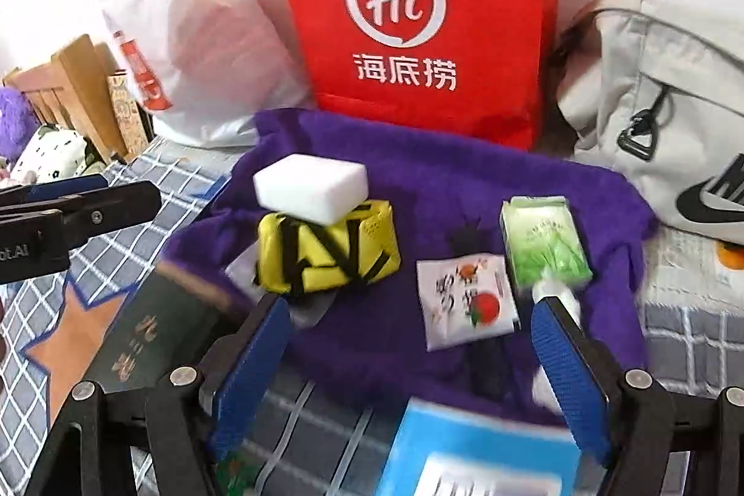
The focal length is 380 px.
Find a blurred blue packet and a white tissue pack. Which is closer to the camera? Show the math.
Blurred blue packet: at (464, 488), depth ≈ 12.8 cm
White tissue pack: at (464, 301), depth ≈ 23.9 cm
Compare the depths: 12.8 < 23.9
Closer: blurred blue packet
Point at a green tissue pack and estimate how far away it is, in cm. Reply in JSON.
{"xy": [544, 239], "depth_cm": 24.8}
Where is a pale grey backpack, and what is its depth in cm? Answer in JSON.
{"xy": [723, 132], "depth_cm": 20.8}
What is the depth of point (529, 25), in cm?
24.2
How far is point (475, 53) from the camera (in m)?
0.273
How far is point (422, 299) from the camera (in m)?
0.253
